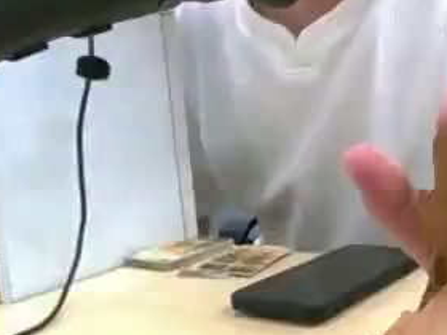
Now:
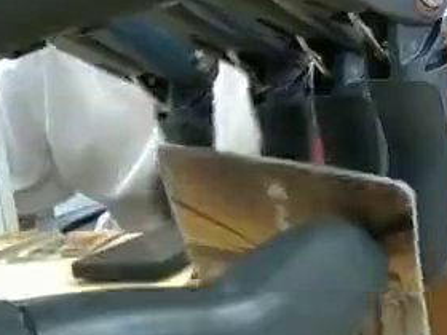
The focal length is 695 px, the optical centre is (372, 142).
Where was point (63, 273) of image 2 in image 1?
[224, 300]
